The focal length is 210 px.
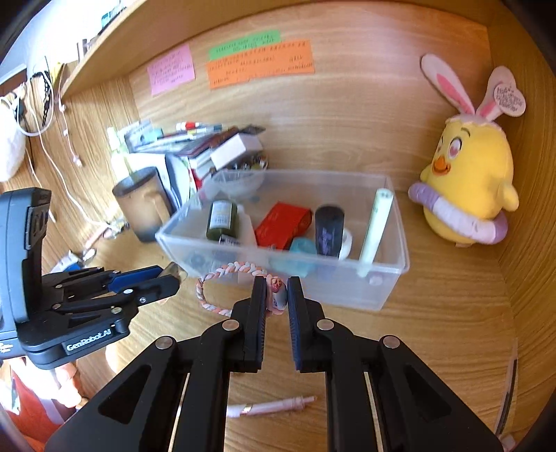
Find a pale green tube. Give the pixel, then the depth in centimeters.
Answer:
[377, 229], 17.9 centimeters

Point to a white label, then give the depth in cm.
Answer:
[222, 221], 27.8 cm

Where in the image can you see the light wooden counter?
(434, 330)

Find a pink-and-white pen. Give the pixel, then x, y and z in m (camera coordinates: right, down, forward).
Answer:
(275,405), at (0.001, 0.143, 0.134)

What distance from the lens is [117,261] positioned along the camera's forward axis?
0.322 meters

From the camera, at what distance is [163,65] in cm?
33.0

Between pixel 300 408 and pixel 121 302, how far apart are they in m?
0.161

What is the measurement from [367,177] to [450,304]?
0.194 m

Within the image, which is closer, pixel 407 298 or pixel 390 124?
pixel 407 298

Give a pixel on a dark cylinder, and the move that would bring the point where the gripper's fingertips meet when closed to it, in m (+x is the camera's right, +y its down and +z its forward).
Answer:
(329, 229), offset (0.046, -0.037, 0.049)

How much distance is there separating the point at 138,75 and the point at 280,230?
53.5 centimetres

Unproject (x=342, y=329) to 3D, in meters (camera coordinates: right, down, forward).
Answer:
(0.027, 0.039, 0.075)

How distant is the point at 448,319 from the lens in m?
0.159

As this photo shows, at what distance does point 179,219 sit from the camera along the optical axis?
0.253 meters

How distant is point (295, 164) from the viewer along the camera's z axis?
1.322 feet

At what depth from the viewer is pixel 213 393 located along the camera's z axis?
0.047 meters

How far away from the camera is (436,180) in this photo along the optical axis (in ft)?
0.695

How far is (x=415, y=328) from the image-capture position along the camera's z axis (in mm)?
166

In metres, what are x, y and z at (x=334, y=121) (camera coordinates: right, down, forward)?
(0.102, -0.187, 0.322)

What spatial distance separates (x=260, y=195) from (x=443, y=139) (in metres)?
0.292

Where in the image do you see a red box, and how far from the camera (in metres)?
(283, 224), 0.286 metres

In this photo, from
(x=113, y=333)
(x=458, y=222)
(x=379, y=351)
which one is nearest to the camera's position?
(x=379, y=351)

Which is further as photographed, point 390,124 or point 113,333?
point 390,124
